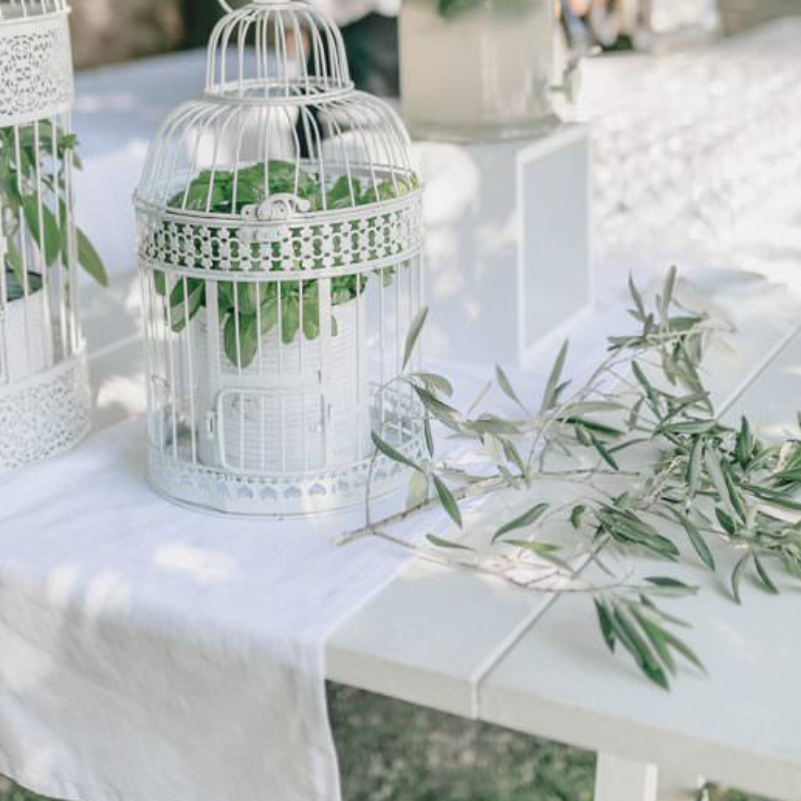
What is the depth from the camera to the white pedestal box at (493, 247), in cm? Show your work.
Edge pixels: (507, 141), (507, 371)
Real span across the line of sight ≈ 24.2 cm
Apparent span = 371 - 141 = 230 px
Focal length ≈ 1510 px
Distance = focal length · real span / apparent span = 1510 · 24.2 / 230 = 158.9 cm
